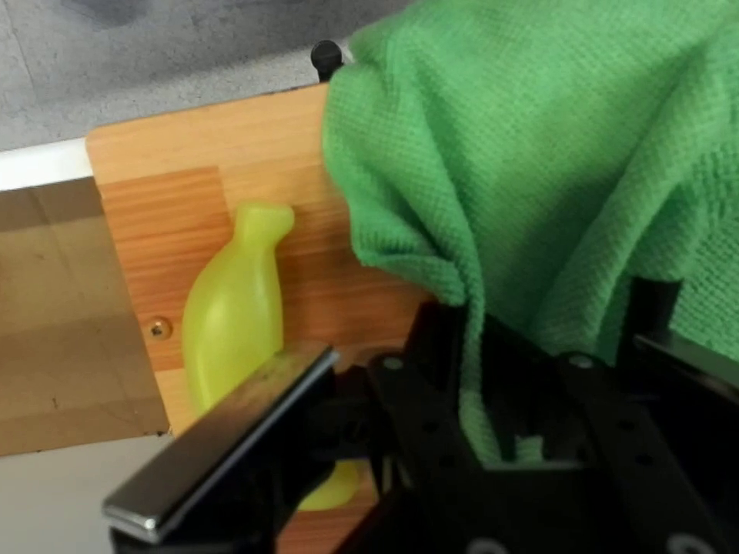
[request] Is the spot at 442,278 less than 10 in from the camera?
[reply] yes
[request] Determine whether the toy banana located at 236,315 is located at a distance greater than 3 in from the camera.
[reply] yes
